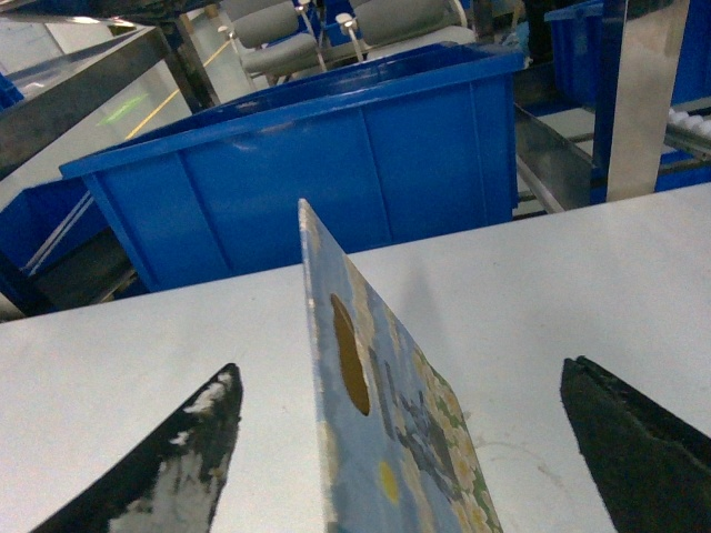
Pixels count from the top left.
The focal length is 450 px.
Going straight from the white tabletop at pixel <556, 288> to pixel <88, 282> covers 63.0 centimeters.
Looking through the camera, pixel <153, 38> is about 93.7 centimeters away.
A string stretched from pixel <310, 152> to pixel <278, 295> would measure 14.5 centimeters.
